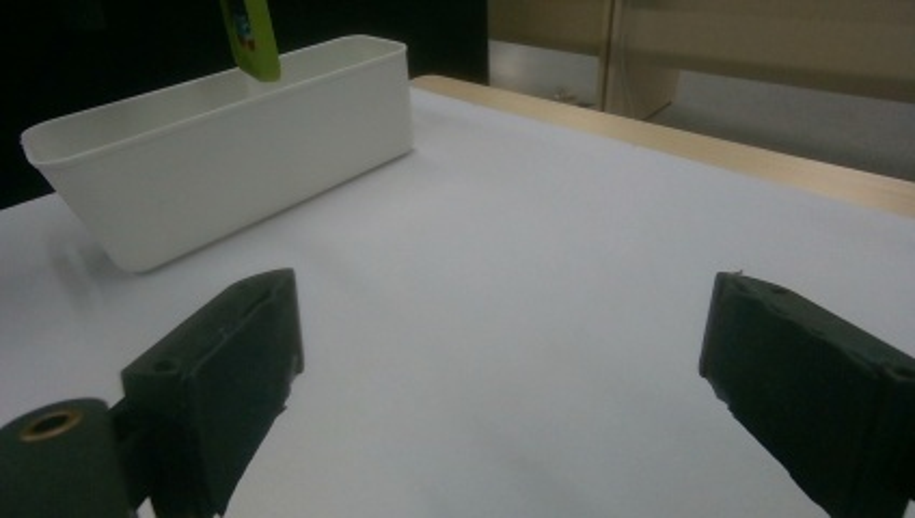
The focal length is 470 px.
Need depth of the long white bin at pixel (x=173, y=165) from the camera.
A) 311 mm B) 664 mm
A
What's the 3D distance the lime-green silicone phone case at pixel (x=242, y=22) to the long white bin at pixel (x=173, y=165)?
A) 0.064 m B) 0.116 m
B
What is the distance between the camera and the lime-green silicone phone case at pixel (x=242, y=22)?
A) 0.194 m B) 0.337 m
B
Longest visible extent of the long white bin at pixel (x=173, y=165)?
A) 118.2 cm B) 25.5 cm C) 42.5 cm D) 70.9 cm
B
